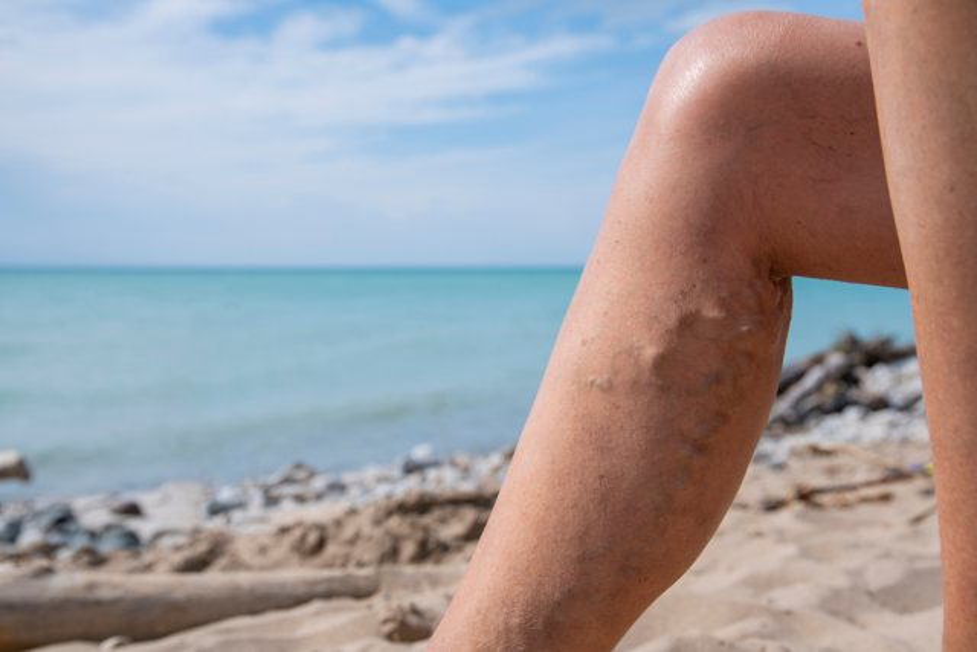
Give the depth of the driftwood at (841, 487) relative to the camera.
approximately 5.7 feet
